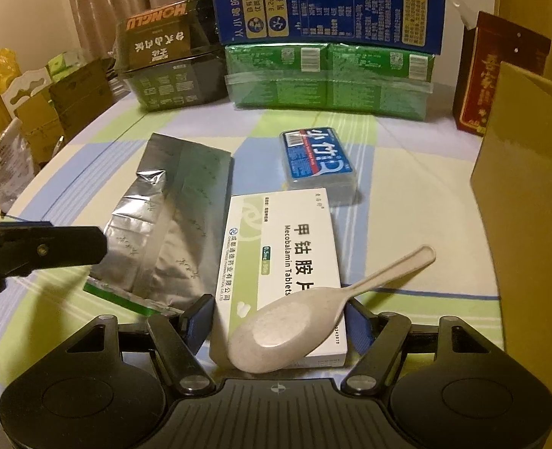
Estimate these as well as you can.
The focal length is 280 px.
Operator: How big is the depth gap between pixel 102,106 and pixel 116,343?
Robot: 97.0 centimeters
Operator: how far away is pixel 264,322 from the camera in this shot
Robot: 12.1 centimeters
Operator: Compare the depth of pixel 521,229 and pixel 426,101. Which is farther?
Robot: Pixel 426,101
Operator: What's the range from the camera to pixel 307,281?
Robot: 13.9 centimeters
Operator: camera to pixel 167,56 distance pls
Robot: 33.3 centimeters
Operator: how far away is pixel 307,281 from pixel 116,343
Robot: 9.5 centimeters
